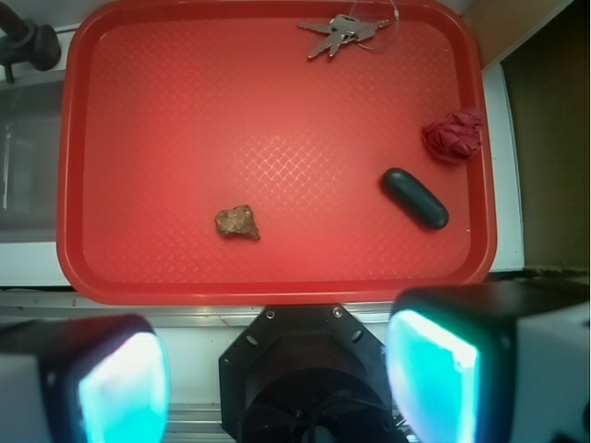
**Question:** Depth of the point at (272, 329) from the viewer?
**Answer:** The camera is 27.2 cm from the point at (272, 329).

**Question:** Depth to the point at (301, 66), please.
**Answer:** Maybe 29.9 cm.

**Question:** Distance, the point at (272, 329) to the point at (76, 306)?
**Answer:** Around 19.2 cm.

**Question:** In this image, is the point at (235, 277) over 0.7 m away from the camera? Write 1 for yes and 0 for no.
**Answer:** 0

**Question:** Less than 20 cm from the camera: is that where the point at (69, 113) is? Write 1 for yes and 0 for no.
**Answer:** 0

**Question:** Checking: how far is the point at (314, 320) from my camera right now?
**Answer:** Its depth is about 27.3 cm.

